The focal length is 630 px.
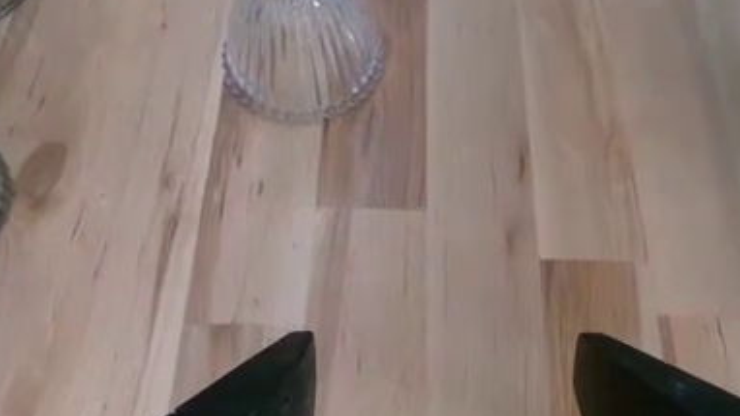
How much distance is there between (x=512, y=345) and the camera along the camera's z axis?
0.228m

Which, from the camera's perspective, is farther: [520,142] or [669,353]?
[520,142]

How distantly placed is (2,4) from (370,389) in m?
0.239

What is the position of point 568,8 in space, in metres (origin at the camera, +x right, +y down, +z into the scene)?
(0.098, -0.097, 0.309)

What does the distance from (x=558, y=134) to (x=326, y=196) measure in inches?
4.16

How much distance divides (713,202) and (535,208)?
0.255 ft

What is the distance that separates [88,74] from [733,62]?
0.976 ft

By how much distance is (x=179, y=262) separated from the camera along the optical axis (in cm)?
24.0

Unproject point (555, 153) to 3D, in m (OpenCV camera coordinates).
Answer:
(0.080, -0.023, 0.269)

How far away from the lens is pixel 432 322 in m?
0.231

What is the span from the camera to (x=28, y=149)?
0.861 feet

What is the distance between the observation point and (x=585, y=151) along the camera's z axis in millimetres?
270

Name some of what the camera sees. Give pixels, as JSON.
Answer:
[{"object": "clear holder", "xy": [303, 16]}]

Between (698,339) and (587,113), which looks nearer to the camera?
(698,339)

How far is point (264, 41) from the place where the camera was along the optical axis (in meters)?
0.253

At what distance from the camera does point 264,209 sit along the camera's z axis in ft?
0.827

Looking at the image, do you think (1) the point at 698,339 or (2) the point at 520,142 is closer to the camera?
(1) the point at 698,339

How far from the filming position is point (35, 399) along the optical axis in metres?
0.216
